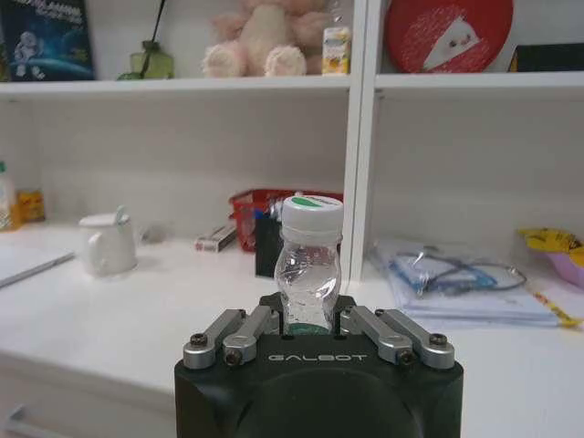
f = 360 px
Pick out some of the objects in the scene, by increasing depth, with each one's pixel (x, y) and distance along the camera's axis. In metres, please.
- black cable: [458, 265], 0.610 m
- white mug: [108, 248], 0.624 m
- yellow snack bag: [551, 240], 0.655 m
- pink teddy bear: [268, 37], 0.681 m
- red plastic basket: [245, 203], 0.717 m
- small white box: [219, 238], 0.789 m
- dark blue book: [46, 40], 0.838 m
- green glass bottle: [161, 66], 0.843 m
- yellow snack bag: [31, 202], 0.937 m

